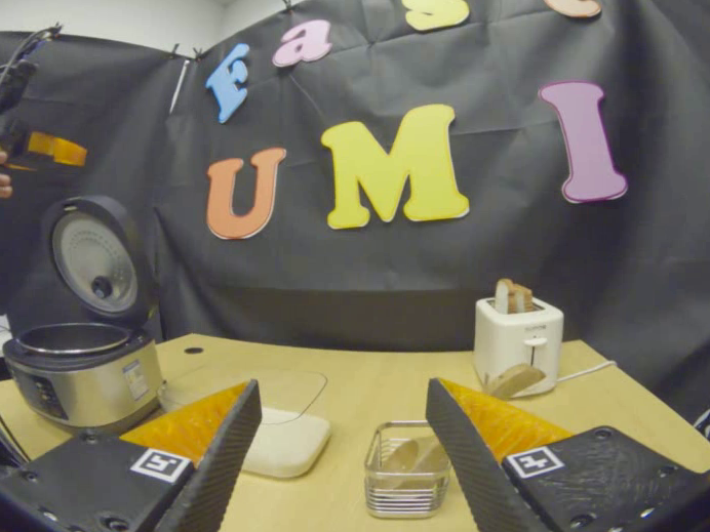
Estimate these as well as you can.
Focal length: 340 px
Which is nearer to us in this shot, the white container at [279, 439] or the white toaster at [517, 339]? the white container
